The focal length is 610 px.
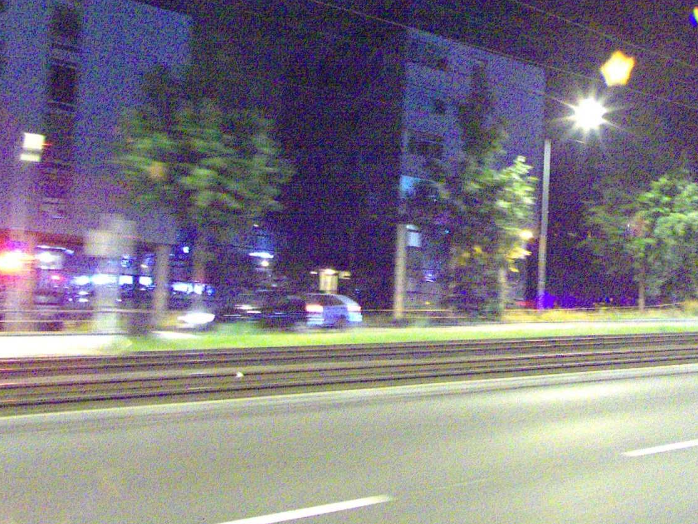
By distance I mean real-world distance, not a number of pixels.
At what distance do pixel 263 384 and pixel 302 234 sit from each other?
51.5 meters

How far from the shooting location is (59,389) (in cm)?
842

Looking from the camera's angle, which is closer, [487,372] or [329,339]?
[487,372]

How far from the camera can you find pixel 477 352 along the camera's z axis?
13.4 m

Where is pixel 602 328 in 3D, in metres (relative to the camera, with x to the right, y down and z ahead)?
(8.64, 2.17, 20.66)

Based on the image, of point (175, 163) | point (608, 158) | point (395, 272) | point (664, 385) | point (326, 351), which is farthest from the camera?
point (395, 272)

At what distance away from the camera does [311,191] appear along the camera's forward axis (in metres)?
61.5

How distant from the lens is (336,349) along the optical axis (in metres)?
14.5

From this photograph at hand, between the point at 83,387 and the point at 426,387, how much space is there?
4.68m

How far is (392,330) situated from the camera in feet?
56.0

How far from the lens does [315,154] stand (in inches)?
2404

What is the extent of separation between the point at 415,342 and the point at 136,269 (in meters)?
33.0

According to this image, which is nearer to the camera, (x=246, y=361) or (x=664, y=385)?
(x=664, y=385)

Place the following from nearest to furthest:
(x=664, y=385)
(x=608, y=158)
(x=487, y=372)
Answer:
(x=664, y=385), (x=487, y=372), (x=608, y=158)

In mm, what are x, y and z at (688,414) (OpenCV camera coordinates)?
(3931, 1694, 6955)

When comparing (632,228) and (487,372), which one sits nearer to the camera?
(487,372)

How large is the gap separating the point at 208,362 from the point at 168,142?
1617 cm

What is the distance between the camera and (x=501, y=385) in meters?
8.54

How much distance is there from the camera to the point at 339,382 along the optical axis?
8404mm

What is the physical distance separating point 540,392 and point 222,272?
135 ft

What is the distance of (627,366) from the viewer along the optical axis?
10.4 metres

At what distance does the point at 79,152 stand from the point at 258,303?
77.0 ft

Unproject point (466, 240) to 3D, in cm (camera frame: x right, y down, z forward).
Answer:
(674, -121, 3527)
